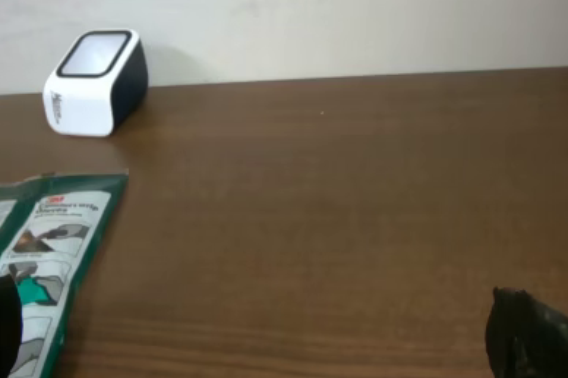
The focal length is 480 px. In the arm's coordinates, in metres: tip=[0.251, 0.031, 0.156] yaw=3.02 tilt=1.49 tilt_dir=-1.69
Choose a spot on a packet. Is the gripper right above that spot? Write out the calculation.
Packet: pixel (27, 236)
Where the gripper would land: below the image
Error right in the image ~ -0.185 m
Error up in the image ~ 0.215 m
Image right, in the arm's axes = (cos(yaw), sin(yaw)) = (cos(3.02), sin(3.02)) = (-0.993, 0.121)
Image up, in the arm's axes = (-sin(yaw), cos(yaw)) = (-0.121, -0.993)
Move = error right * image right + error up * image up = -0.185 * (-0.993, 0.121) + 0.215 * (-0.121, -0.993) = (0.158, -0.236) m
Goal = tip + move = (0.251, 0.031) + (0.158, -0.236) = (0.409, -0.205) m
Length of the move = sqrt(0.158**2 + (-0.236)**2) = 0.284 m
Lined up (within 0.02 m)? 0.284 >= 0.02, so no
